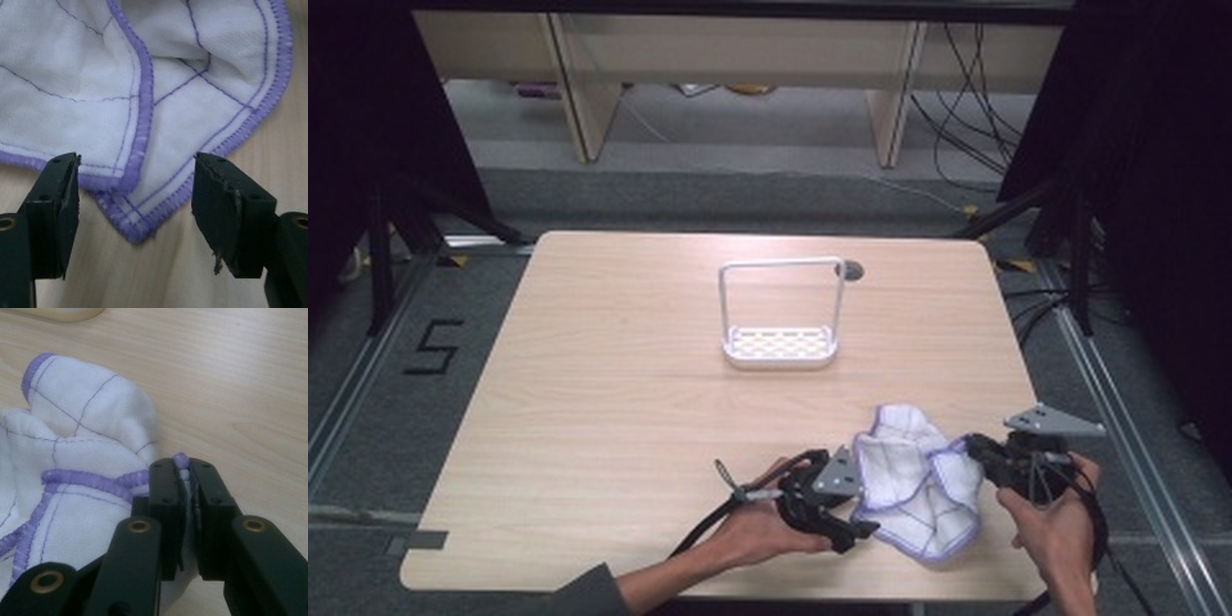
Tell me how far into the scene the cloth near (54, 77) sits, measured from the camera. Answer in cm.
13.4
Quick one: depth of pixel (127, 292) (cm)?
10.1
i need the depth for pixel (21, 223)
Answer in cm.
5.9
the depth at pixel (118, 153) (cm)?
10.7
